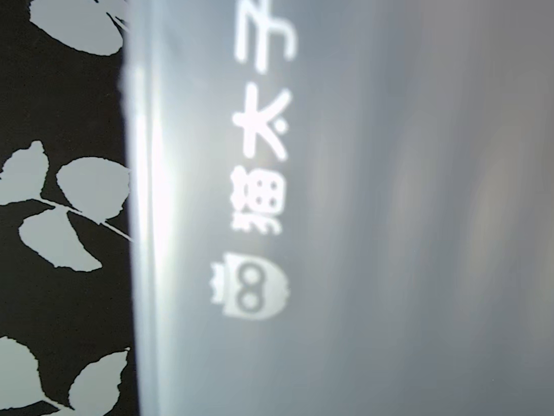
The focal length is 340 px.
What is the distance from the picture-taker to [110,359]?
1.781 ft

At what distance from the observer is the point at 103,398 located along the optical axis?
0.545 meters

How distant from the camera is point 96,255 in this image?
51.9cm

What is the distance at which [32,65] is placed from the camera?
0.468m

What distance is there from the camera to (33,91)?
0.472 metres

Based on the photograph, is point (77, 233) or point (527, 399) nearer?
point (527, 399)

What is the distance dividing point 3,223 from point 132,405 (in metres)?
0.293

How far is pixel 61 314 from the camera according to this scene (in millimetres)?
510

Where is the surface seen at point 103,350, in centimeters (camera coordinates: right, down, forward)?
(-23.5, 18.9, 53.7)

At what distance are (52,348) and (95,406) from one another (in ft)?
0.339

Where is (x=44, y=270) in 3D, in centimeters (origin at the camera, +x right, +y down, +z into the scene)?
(-28.0, 7.5, 49.7)

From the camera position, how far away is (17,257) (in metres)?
0.484

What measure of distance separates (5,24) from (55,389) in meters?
0.415

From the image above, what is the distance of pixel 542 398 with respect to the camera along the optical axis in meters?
0.057

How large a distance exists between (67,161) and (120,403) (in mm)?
329

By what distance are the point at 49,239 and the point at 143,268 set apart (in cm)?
49.4

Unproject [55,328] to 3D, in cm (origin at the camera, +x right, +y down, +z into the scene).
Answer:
(-27.8, 14.8, 51.0)

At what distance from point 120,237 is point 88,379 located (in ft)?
0.623

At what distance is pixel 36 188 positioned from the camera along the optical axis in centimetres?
48.4
